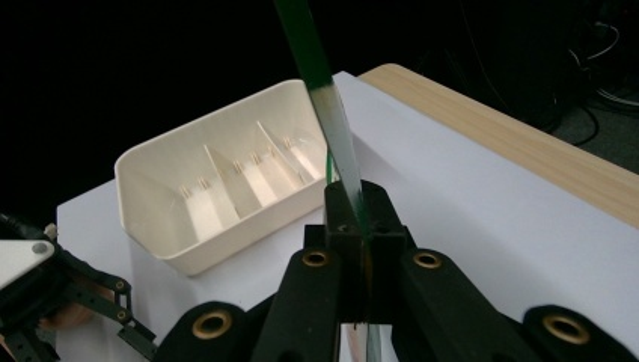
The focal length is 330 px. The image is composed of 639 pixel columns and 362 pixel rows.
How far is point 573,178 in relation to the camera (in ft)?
1.21

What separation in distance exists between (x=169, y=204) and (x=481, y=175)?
375mm

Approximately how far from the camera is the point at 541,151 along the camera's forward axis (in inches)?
16.00

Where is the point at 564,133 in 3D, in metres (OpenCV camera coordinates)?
(1.009, -0.194, 1.337)

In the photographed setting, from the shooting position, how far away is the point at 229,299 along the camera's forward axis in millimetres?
321

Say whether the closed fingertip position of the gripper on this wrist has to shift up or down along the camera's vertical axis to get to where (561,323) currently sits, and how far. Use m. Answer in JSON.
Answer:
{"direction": "down", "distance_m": 0.017}

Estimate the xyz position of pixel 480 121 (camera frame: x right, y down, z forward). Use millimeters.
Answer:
(230, -85, 467)

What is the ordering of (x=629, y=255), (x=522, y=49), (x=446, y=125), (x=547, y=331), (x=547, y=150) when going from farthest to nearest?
1. (x=522, y=49)
2. (x=446, y=125)
3. (x=547, y=150)
4. (x=629, y=255)
5. (x=547, y=331)

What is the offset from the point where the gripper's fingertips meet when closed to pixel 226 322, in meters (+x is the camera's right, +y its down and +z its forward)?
(-0.024, 0.017, -0.057)

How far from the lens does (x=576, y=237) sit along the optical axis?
295mm

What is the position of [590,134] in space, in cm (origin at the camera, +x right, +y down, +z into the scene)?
(109.2, -18.4, 130.9)

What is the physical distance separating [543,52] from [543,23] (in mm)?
95

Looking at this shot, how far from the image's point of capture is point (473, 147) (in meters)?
0.40

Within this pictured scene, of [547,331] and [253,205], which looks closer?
[547,331]

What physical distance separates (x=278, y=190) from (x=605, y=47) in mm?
1596

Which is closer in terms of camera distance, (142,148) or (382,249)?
(382,249)

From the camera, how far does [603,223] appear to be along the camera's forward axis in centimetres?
29.9

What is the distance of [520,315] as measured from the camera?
0.26 meters

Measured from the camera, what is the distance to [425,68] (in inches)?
54.90

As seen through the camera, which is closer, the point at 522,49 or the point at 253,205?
the point at 253,205

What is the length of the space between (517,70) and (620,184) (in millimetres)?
1041

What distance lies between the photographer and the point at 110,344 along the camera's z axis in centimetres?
31.3

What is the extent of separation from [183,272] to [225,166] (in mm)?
147

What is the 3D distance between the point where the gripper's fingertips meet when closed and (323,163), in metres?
0.32

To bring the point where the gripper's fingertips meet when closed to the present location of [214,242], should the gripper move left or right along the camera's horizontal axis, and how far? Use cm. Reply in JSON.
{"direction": "left", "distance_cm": 11.0}

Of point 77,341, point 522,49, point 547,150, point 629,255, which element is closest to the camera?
point 629,255

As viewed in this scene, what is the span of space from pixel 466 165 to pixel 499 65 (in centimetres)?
110.6
